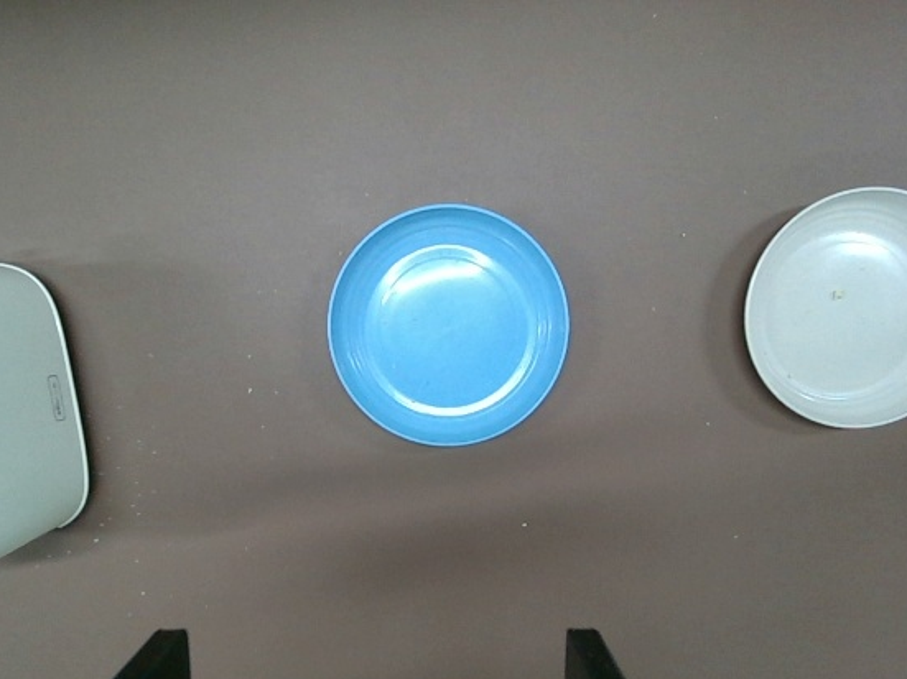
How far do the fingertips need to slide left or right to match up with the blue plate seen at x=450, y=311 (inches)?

Right: 1.4 inches.

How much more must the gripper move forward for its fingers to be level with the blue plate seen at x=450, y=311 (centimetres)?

Around 38.8 centimetres.

